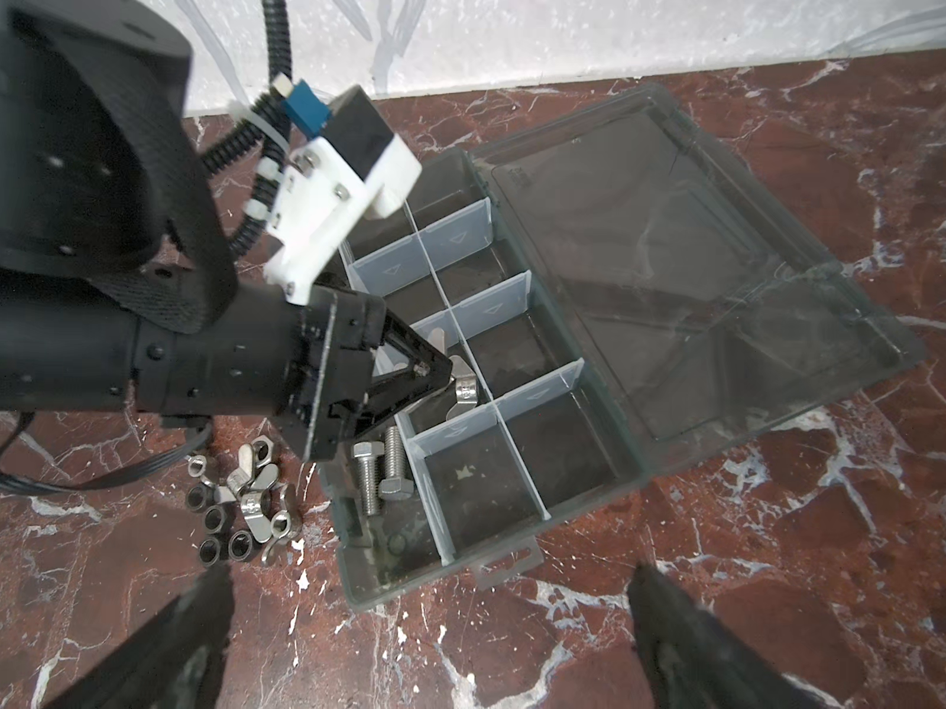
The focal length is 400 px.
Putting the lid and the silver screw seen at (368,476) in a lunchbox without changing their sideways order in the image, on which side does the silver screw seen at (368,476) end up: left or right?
left
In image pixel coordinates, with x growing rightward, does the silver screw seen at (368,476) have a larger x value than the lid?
no
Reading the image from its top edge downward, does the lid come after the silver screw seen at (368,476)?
no
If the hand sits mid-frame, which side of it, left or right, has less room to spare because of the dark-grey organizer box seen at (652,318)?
right
